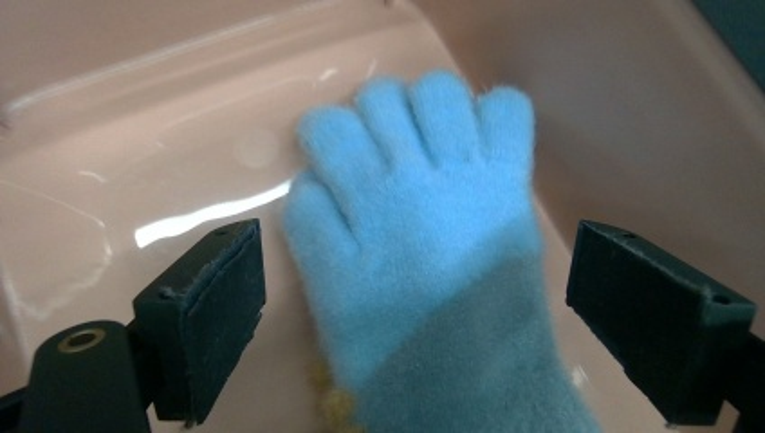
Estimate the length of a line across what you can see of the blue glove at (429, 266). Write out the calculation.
True size ≈ 7.2 cm
Opposite edges: (306, 292), (539, 244)
Size in the image = √((539 − 306)² + (292 − 244)²) = 238 px
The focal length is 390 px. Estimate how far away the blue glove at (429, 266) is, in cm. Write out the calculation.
Depth = focal length × true size / size in the image = 390 × 7.2 / 238 = 11.8 cm
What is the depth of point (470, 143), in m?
0.125
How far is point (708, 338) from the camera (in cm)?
6.1
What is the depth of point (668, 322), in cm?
6.6
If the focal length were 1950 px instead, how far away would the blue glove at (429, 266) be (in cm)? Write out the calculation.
Depth = focal length × true size / size in the image = 1950 × 7.2 / 238 = 59.0 cm
